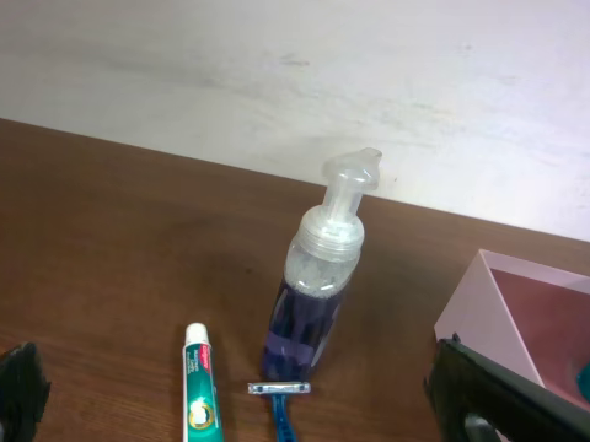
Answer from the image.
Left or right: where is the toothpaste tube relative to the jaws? left
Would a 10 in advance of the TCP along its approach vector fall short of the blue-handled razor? no
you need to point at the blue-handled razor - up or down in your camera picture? down
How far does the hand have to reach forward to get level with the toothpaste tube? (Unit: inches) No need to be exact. 4 in
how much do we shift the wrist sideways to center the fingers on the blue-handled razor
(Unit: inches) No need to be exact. 1 in right
